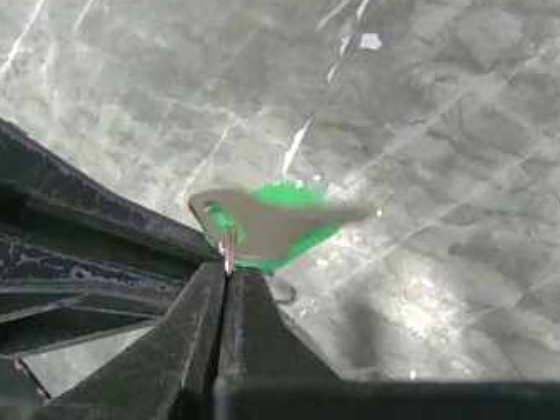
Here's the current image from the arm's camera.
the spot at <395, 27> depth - 24.7 cm.
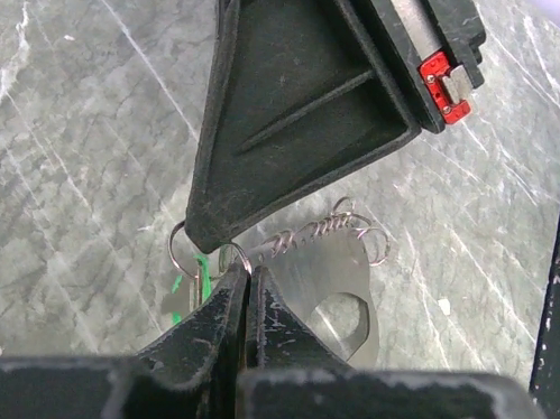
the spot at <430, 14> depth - 12.1 cm.
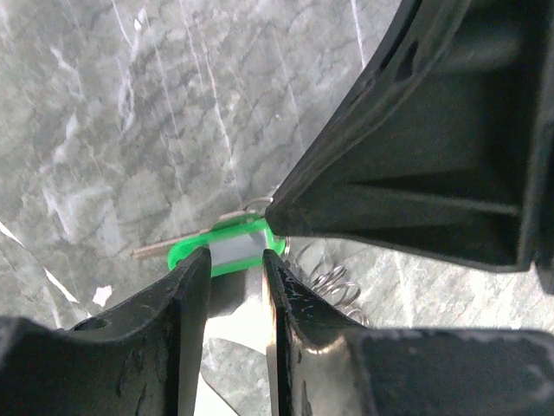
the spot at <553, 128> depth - 7.4 cm.
